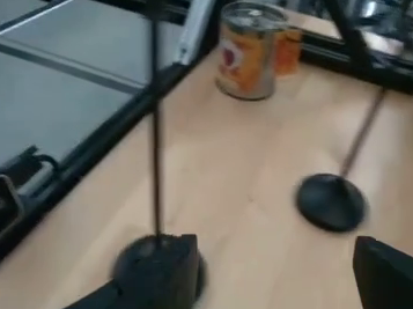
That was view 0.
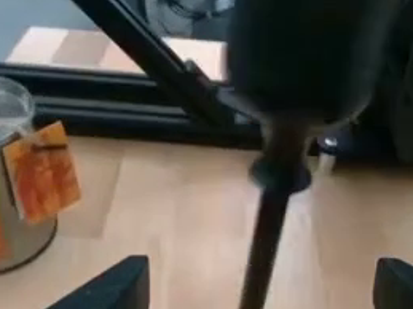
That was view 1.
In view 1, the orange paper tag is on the left.
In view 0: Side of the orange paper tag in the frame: right.
